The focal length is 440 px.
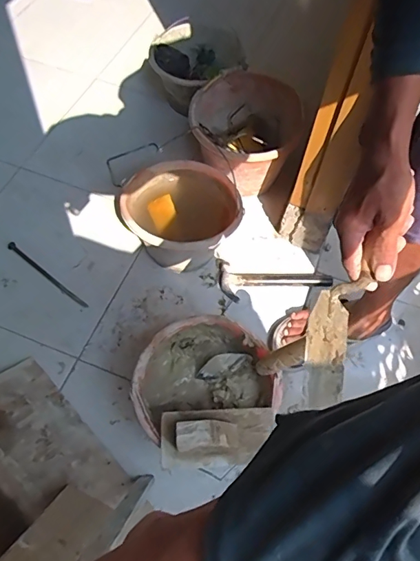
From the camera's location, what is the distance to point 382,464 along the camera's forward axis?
0.186m

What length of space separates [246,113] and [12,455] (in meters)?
0.924

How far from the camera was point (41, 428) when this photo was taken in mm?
815

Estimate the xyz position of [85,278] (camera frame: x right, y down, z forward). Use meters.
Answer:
(-0.286, -0.006, 1.016)

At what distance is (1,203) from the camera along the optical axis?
1.112 meters

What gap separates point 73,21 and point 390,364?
1.395m

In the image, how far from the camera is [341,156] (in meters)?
0.801

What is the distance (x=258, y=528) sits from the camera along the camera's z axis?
0.203 metres

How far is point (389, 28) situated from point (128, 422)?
2.471ft

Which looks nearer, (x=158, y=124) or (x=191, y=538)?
(x=191, y=538)

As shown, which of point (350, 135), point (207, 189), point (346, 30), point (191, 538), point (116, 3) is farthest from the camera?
point (116, 3)

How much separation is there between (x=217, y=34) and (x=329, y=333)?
1.735m

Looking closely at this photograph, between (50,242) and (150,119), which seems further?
(150,119)

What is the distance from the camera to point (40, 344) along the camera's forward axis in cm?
92.4

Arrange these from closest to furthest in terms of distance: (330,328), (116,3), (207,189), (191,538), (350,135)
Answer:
(191,538) → (330,328) → (350,135) → (207,189) → (116,3)

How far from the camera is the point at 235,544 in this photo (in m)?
0.207

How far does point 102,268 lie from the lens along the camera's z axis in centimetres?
103.0

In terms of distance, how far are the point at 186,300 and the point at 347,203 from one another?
1.926ft

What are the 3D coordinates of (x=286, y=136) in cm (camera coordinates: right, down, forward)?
(19.0, -35.8, 109.3)

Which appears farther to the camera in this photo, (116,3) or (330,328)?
(116,3)

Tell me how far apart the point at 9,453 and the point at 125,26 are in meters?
1.322

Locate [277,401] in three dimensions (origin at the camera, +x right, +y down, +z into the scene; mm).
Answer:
(111, 198, 721)

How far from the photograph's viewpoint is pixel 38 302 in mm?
977
